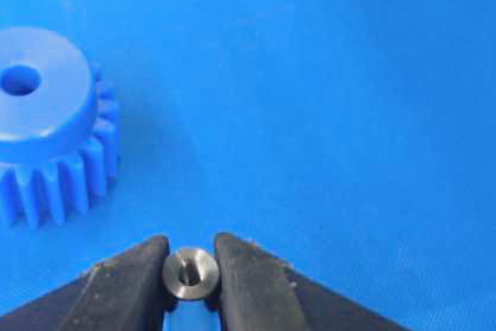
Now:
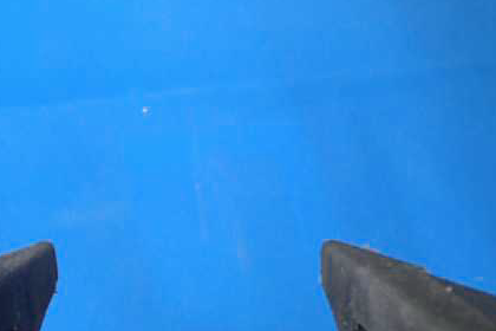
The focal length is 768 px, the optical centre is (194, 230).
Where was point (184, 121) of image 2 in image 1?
out of view
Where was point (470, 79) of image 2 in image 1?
out of view
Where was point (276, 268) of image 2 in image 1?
[97, 8]
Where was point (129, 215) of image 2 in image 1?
out of view
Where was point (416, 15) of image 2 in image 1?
out of view
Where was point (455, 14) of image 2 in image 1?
out of view
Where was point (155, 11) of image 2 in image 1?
out of view
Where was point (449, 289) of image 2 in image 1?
on the gripper
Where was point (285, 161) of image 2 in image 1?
out of view
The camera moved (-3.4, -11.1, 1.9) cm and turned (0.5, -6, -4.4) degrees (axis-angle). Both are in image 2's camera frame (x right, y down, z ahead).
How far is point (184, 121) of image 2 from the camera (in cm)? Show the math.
Same point in image 1: out of view, so can't triangulate
Depth by eye ≈ 35.9 cm
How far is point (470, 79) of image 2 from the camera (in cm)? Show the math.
Same point in image 1: out of view, so can't triangulate
Depth by eye ≈ 37.4 cm
